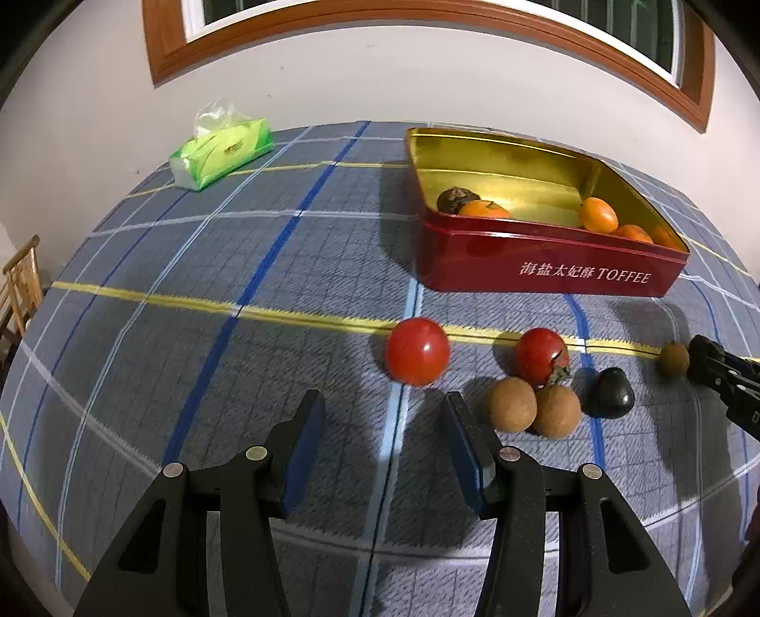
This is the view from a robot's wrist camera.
Which side of centre would the green tissue pack appear on in a copy of this photo wrongly mirrored left-to-right once, right or left? Right
The black fruit at (613, 393) sits toward which compass direction, east or west, if this photo was taken with the camera level and looking north? East
Were the red tomato at (417, 350) and the black fruit at (613, 393) swapped, would the camera then see the red tomato at (417, 350) to the left or right of the black fruit at (613, 393)? Right
Dragging the green tissue pack to the left in the image: away from the centre or toward the centre? Away from the centre
Which side edge of the image is the red toffee tin at (546, 266) not close to, right or left? Left
In a re-render with exponential distance fog, which would show stronger contrast, the green tissue pack or the black fruit at (613, 393)? The black fruit
